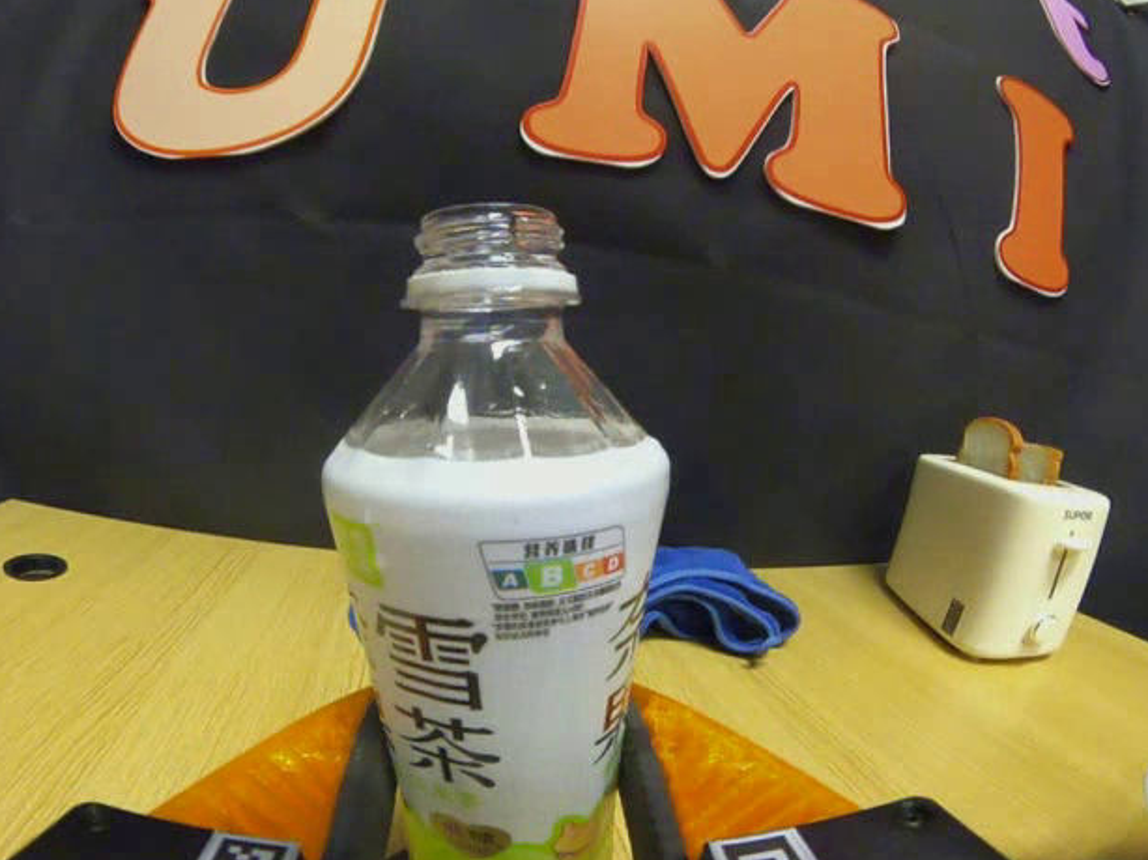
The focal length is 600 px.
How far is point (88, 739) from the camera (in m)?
0.20
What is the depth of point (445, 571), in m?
0.08
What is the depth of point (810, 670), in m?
0.35
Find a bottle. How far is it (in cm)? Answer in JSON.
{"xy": [494, 468], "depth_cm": 8.1}
